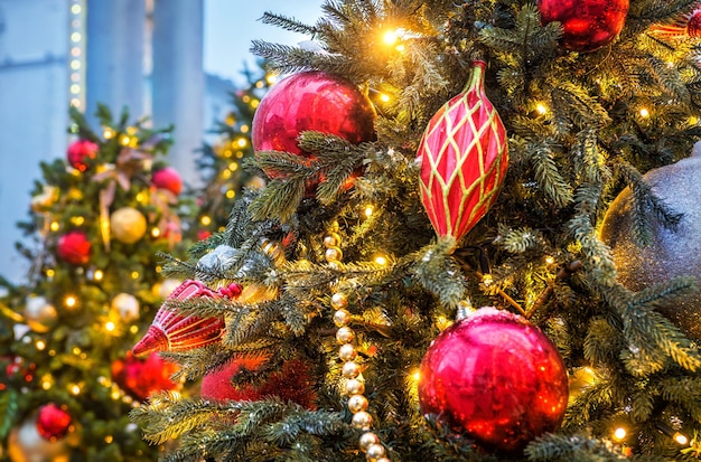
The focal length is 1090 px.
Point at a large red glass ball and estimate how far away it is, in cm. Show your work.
Position in the image: (494, 380)
Edge pixels: (426, 352), (564, 408)
Apparent span = √((564 - 426)² + (408 - 352)²) = 149 px
Real span ≈ 13.8 cm
Depth = focal length × real span / apparent span = 1090 × 13.8 / 149 = 101.0 cm
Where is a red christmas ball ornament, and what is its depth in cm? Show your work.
Position in the image: (461, 159)
Edge pixels: (450, 235), (479, 60)
Apparent span = √((479 - 450)² + (235 - 60)²) = 177 px
Real span ≈ 17.7 cm
Depth = focal length × real span / apparent span = 1090 × 17.7 / 177 = 109.0 cm
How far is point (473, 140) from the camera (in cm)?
107.9
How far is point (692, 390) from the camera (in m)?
1.054
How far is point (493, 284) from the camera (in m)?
1.098
